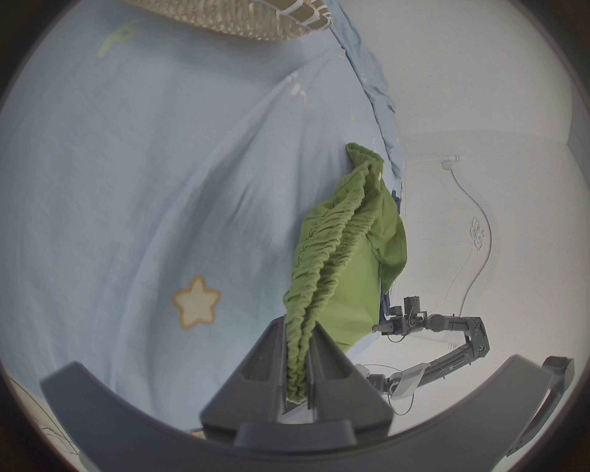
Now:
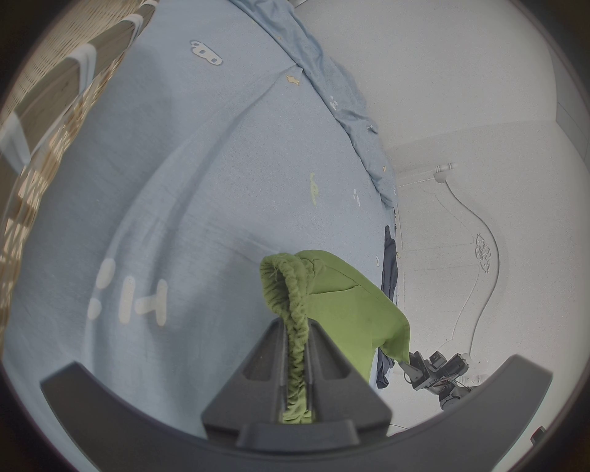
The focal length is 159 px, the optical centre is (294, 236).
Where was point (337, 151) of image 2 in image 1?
[363, 108]
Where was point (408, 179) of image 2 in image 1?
[417, 163]
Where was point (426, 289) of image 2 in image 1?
[422, 256]
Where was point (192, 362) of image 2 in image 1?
[307, 136]
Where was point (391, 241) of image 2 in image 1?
[397, 199]
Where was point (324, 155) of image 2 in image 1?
[357, 105]
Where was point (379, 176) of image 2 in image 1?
[392, 145]
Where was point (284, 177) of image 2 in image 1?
[340, 100]
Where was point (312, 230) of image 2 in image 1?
[351, 134]
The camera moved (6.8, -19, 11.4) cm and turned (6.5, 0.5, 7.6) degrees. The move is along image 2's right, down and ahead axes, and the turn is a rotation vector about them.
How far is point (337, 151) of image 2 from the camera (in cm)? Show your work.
Same point in image 1: (363, 108)
Lens distortion: too large to triangulate
Estimated depth ≈ 33.4 cm
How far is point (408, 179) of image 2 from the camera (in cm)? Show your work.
Same point in image 1: (417, 163)
Lens distortion: too large to triangulate
Estimated depth ≈ 106.6 cm
